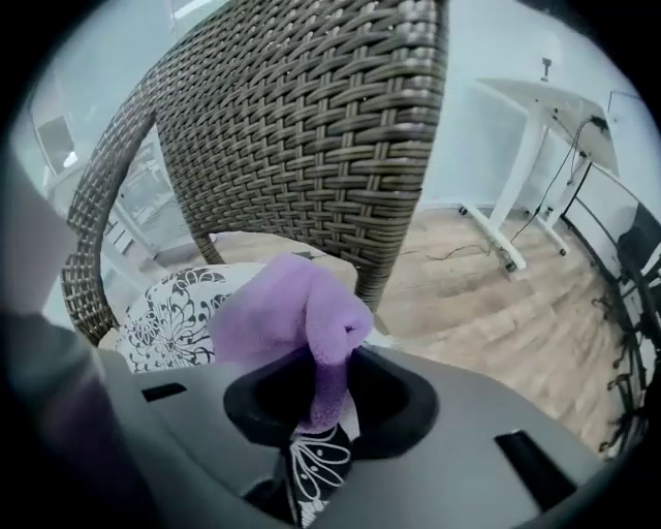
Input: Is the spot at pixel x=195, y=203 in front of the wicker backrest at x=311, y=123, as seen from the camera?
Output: No.
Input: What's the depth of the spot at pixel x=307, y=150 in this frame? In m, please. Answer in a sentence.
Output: I'd estimate 0.076 m.
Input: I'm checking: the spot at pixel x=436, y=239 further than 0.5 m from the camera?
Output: Yes.
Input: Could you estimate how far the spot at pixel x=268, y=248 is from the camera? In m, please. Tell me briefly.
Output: Looks like 0.800 m.
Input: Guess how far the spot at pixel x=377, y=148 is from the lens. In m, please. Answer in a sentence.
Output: I'd estimate 0.059 m.
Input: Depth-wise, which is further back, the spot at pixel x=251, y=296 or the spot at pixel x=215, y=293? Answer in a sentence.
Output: The spot at pixel x=215, y=293 is the more distant one.
